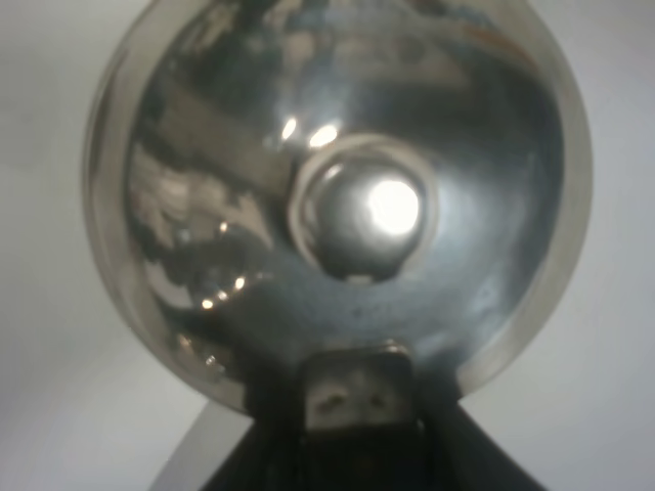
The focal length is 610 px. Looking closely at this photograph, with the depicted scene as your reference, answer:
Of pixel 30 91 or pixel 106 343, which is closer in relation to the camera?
pixel 30 91

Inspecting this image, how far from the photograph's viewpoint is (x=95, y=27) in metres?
0.181

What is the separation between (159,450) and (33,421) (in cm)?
9.3

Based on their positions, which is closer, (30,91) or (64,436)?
(30,91)

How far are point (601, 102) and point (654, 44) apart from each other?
0.034 m

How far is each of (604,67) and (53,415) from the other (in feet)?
0.956

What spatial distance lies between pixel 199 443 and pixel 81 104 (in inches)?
9.01

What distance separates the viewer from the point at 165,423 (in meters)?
0.322

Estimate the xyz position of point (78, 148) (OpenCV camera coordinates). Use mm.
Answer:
(-79, -32, 198)

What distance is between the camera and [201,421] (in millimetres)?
347

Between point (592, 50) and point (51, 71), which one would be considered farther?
point (592, 50)

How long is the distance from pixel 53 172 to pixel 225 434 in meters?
0.226

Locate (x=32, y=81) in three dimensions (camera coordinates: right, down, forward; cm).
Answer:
(-8.3, -4.8, 17.6)

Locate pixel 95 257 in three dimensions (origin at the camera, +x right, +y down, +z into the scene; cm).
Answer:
(-8.5, 0.3, 22.8)

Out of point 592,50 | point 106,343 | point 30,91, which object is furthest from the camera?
point 592,50

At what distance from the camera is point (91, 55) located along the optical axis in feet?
0.606

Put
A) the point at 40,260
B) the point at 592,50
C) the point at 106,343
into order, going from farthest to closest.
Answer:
1. the point at 592,50
2. the point at 106,343
3. the point at 40,260

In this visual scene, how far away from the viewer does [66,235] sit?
0.702ft

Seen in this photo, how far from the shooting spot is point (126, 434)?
30.2 centimetres

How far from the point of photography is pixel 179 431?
0.336m

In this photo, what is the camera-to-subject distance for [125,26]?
0.614 feet

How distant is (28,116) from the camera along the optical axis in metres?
0.181

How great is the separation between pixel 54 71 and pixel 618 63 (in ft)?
0.806
